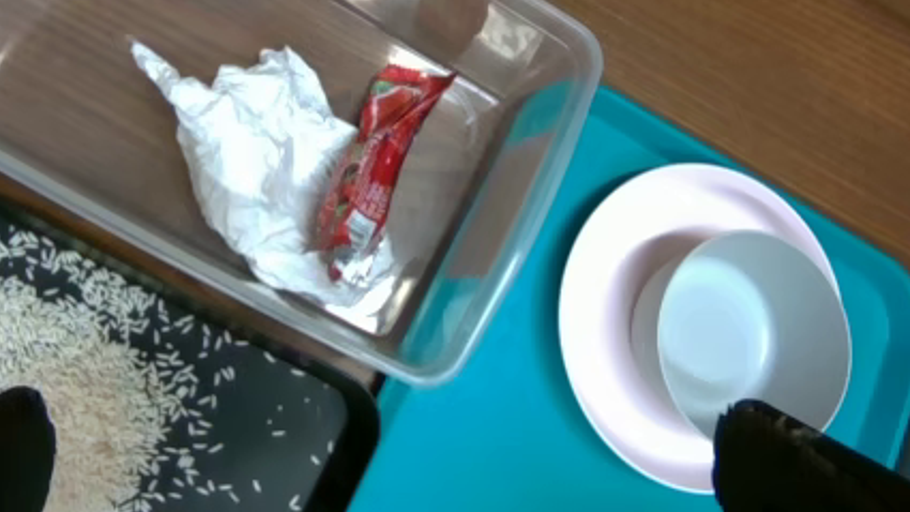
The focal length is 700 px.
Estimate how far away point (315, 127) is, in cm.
36.7
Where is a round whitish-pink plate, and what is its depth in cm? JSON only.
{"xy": [688, 202], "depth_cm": 42.0}
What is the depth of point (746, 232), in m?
0.40
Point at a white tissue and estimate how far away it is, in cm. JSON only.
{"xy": [264, 138], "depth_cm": 34.6}
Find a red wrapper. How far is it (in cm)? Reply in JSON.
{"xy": [407, 91], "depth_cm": 39.2}
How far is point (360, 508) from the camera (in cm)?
36.7
